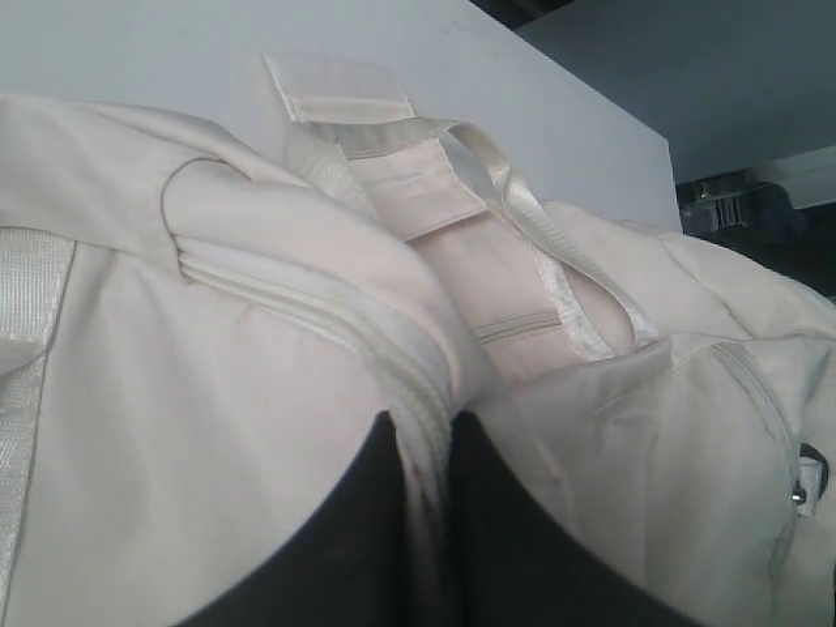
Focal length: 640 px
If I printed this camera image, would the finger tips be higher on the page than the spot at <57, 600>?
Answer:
yes
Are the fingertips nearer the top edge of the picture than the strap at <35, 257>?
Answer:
no
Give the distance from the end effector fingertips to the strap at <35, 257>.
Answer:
0.150 m
